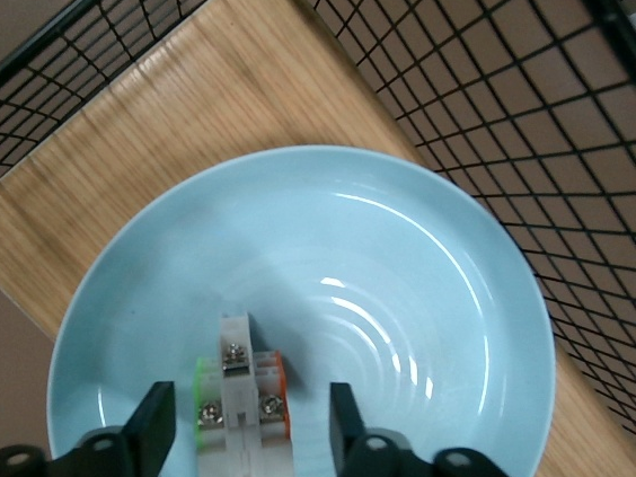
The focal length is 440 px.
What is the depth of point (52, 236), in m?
0.156
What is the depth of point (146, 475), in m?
0.127
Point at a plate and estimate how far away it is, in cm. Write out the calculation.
Pixel: (367, 268)
Endpoints: (60, 332), (550, 332)
Size in the image = 550 − 60 = 490 px
Physical size ≈ 17.3 cm
Distance = focal length × physical size ÷ size in the image = 440 × 17.3 ÷ 490 = 15.5 cm
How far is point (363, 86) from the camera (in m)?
0.162
